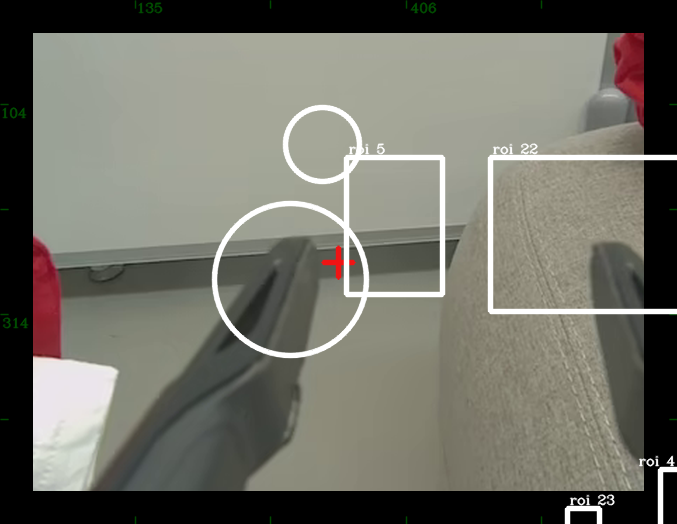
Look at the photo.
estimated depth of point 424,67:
63.3cm.
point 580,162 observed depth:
36.8cm.
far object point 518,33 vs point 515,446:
Point 518,33.
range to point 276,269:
10.4cm.
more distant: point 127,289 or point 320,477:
Point 127,289.
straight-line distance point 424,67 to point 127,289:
43.8cm.
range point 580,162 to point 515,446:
16.5cm.
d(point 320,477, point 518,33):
43.7cm.
